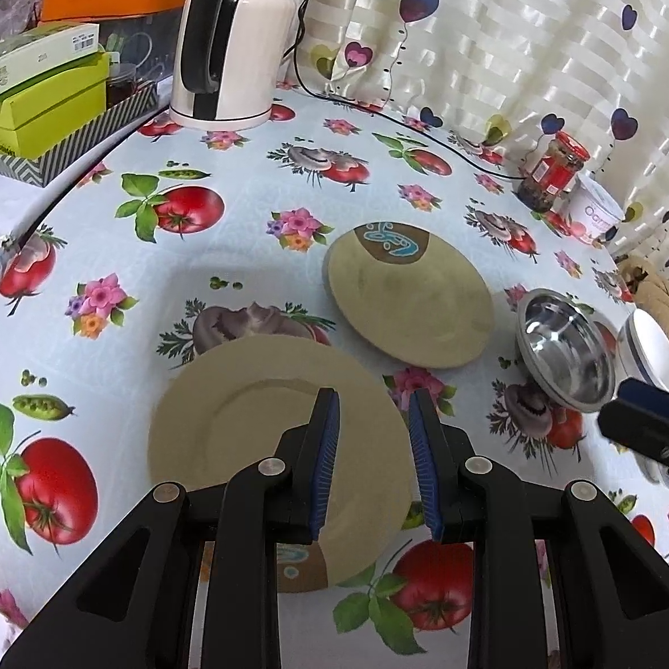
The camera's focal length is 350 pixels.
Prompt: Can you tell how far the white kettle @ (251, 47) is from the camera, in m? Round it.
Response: 0.29 metres

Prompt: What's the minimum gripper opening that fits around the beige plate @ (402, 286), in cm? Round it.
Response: 15 centimetres

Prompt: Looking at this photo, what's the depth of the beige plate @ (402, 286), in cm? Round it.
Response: 30 centimetres

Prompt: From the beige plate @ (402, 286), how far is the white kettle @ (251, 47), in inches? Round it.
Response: 13 inches

